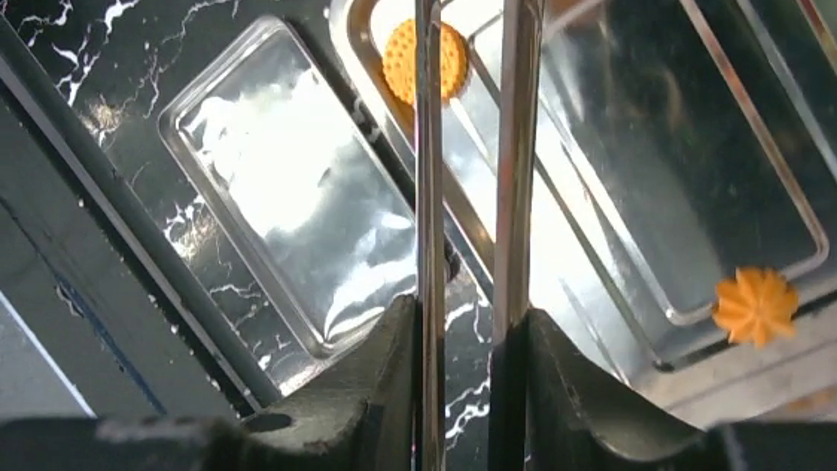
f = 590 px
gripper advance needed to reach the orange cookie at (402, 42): 8 in
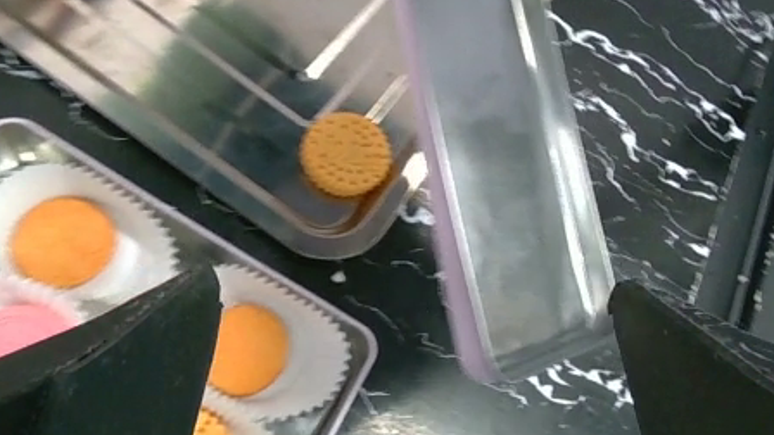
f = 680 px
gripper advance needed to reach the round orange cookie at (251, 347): 3 in
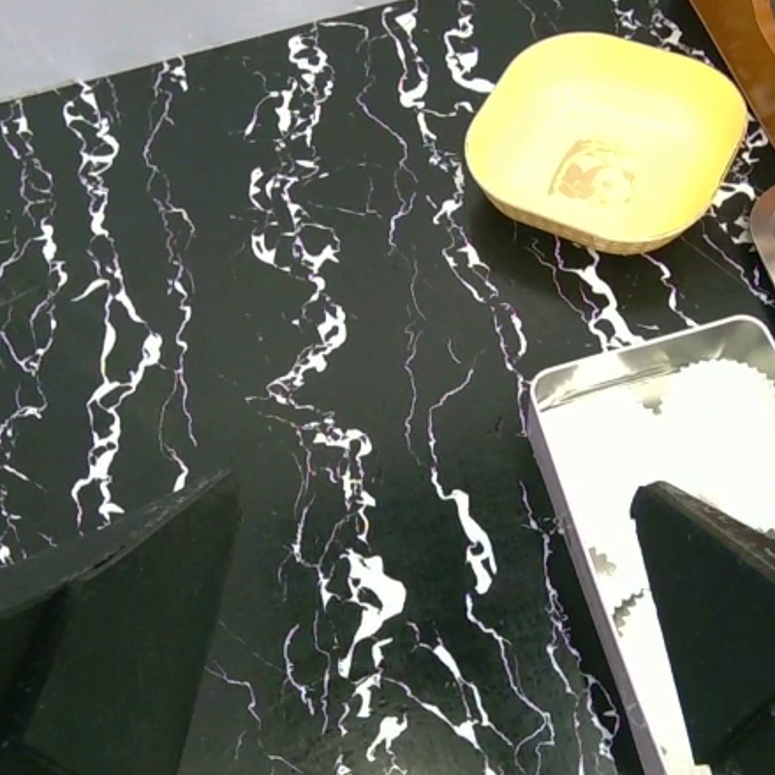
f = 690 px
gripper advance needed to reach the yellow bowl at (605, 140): 13 in
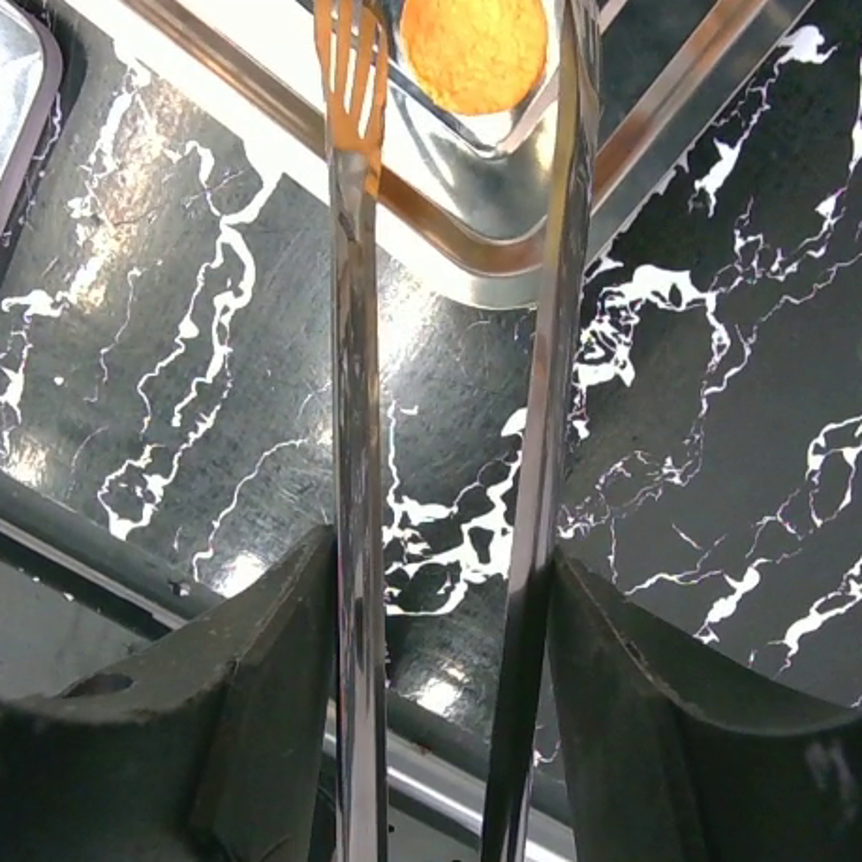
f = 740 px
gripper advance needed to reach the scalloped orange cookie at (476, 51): 6 in
